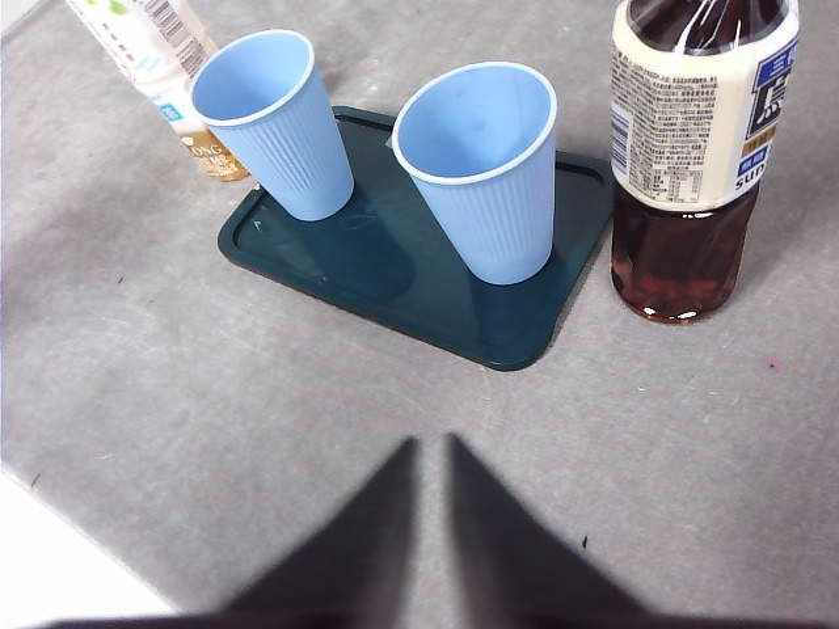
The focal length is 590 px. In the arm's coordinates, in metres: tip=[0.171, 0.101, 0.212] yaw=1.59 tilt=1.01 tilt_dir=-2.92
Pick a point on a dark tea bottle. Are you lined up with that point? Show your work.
Dark tea bottle: at (690, 143)
Where the gripper would land, going straight down: (554, 607)
Error right in the picture ~ 0.079 m
Error up in the picture ~ 0.121 m
Picture right, in the arm's axes = (cos(yaw), sin(yaw)) = (cos(1.59), sin(1.59)) = (-0.019, 1.000)
Picture up, in the arm's axes = (-sin(yaw), cos(yaw)) = (-1.000, -0.019)
Move = error right * picture right + error up * picture up = 0.079 * (-0.019, 1.000) + 0.121 * (-1.000, -0.019) = (-0.123, 0.077) m
New position = tip + move = (0.171, 0.101) + (-0.123, 0.077) = (0.048, 0.178) m
Length of the move = sqrt((-0.123)**2 + 0.077**2) = 0.145 m
Lined up (within 0.02 m)? 0.145 >= 0.02, so no
